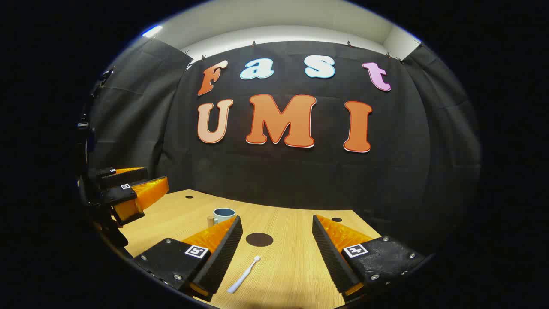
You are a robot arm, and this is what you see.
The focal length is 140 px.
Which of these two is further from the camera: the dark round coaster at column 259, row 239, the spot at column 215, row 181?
the spot at column 215, row 181
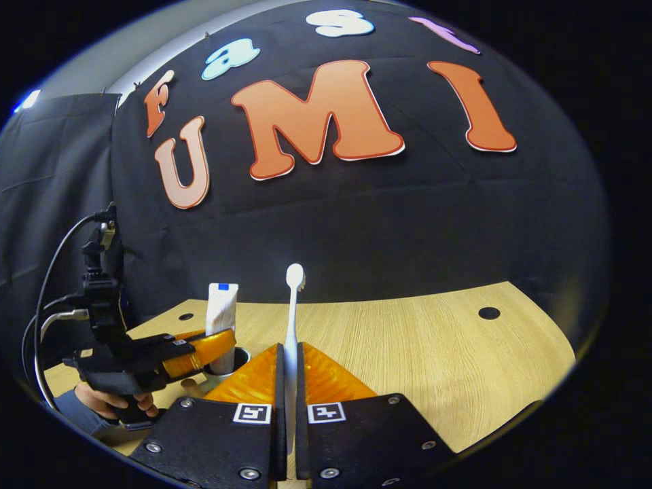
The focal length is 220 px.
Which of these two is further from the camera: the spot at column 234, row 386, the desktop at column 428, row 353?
the desktop at column 428, row 353
